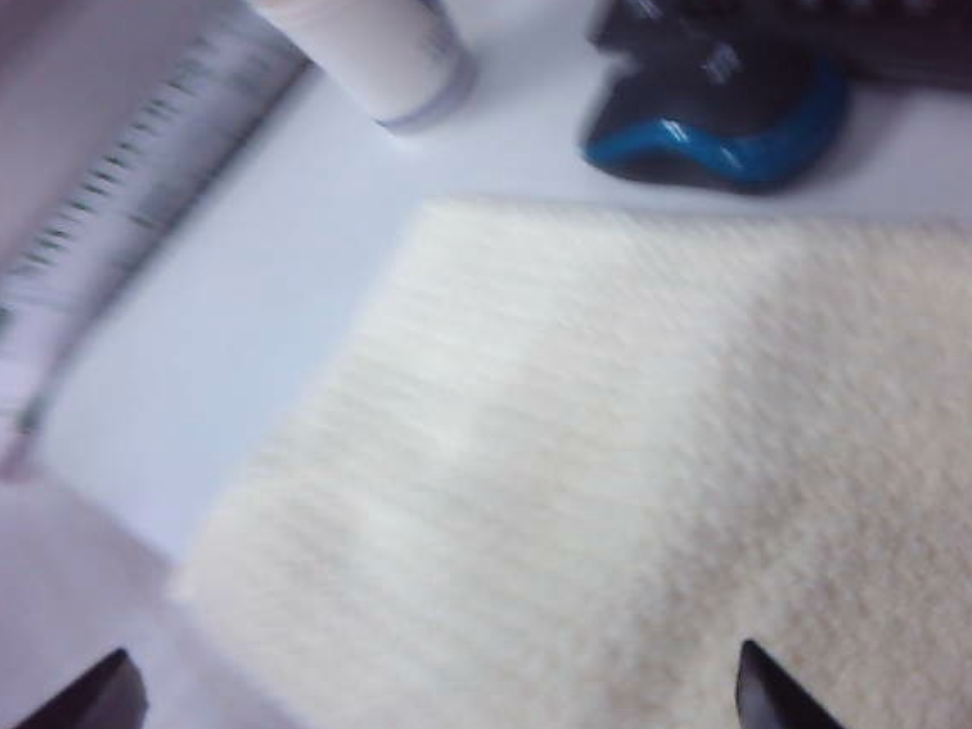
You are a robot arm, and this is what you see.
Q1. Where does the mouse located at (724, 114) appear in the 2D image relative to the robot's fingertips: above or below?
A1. The mouse located at (724, 114) appears above the robot's fingertips in the 2D image.

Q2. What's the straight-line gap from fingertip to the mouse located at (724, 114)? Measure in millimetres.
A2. The fingertips are 208 mm from the mouse located at (724, 114).

